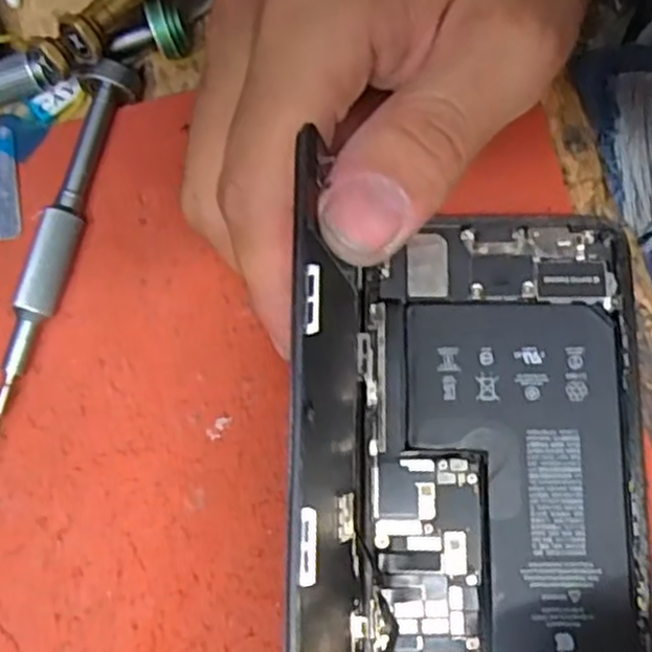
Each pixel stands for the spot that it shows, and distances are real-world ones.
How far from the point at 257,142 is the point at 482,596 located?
0.132 m

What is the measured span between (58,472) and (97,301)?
2.02 inches

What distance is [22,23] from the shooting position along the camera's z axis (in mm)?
256

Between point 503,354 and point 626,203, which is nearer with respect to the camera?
point 503,354

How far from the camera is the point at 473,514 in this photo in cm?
21.0

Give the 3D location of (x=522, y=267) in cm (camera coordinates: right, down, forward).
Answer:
(5.8, -1.7, 22.4)

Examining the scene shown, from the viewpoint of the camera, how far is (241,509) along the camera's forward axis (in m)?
0.218

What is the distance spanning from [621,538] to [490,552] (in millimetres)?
36

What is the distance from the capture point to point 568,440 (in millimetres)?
212

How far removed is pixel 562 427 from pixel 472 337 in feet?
0.116

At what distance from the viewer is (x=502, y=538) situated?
0.208 metres

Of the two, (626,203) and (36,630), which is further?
(626,203)

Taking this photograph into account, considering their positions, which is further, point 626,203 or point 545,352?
point 626,203

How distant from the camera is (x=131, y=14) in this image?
0.234 m

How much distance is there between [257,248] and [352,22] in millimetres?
53

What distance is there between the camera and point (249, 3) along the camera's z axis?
7.02 inches

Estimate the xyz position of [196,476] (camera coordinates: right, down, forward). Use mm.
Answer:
(-37, 44, 221)

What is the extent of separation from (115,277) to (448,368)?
4.07 inches

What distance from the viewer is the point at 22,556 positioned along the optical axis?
0.217 meters

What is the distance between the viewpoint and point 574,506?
209mm

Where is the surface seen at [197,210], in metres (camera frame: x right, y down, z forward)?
(-0.032, -0.029, 0.193)
